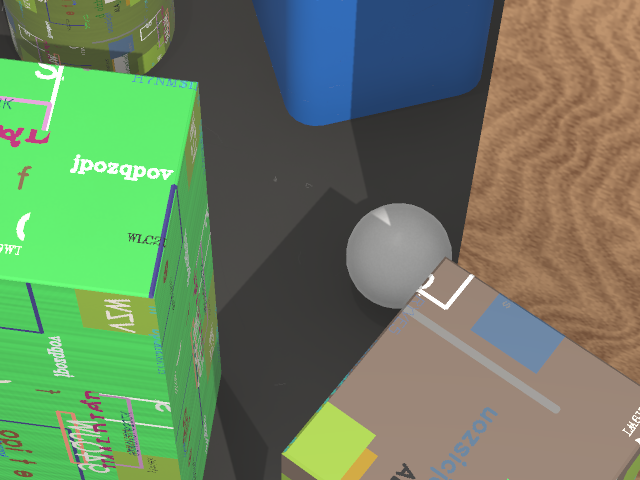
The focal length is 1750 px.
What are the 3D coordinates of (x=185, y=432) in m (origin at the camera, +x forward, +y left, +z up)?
(0.568, 0.044, -0.063)

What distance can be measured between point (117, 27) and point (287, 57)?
6.8 cm

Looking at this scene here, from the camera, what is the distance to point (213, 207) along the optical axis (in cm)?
69.9

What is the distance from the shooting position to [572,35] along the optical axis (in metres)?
0.409

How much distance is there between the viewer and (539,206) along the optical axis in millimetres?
476

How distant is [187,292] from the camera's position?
527 millimetres

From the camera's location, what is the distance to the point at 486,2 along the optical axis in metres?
0.676

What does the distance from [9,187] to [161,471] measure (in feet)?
0.441

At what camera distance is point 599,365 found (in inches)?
17.96

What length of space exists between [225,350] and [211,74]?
0.127 meters

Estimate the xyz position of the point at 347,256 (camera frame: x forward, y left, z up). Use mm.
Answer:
(662, -10, -6)

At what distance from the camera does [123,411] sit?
528mm

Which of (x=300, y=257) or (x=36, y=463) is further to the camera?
(x=300, y=257)

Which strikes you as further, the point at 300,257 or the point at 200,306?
the point at 300,257

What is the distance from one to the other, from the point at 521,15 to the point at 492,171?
0.070m

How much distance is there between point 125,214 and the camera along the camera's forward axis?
0.470 metres

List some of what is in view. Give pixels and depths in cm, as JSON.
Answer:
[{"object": "ball", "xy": [395, 252], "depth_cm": 64.6}]

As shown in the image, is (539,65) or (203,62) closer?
(539,65)
